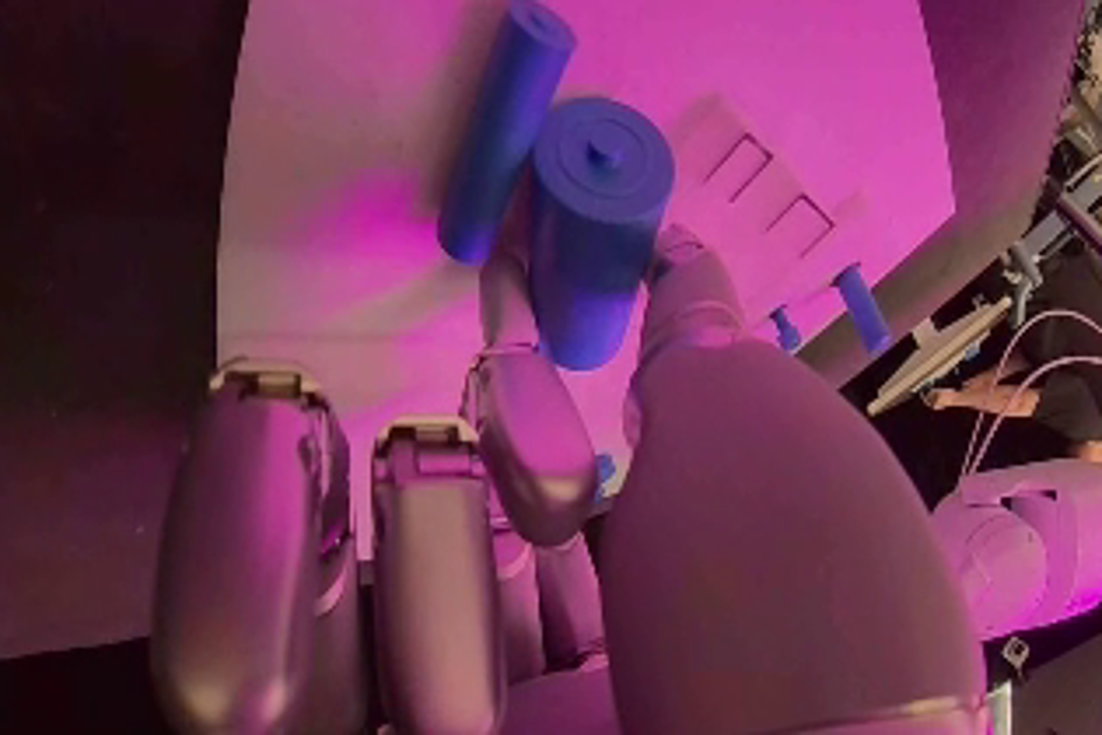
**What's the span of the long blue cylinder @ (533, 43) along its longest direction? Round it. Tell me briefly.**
It comes to about 0.05 metres.

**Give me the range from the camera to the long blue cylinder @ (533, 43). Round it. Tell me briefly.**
About 0.08 metres.

